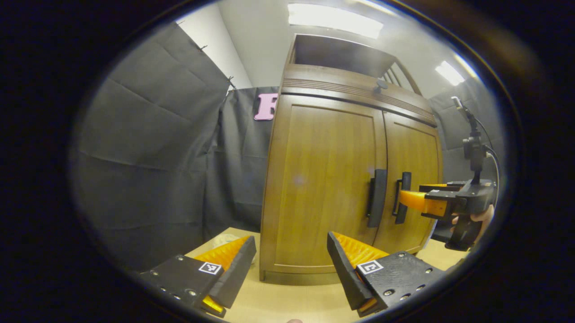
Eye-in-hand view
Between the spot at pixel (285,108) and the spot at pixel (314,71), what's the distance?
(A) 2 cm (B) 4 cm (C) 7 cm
(C) 7 cm
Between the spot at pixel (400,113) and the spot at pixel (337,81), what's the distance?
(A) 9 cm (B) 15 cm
(A) 9 cm
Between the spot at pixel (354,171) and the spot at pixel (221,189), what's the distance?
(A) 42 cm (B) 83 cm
(B) 83 cm
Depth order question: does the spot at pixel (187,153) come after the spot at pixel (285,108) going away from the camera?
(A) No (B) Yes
(B) Yes
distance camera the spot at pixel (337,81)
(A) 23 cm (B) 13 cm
(B) 13 cm
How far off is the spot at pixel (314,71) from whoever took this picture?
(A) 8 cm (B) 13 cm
(B) 13 cm
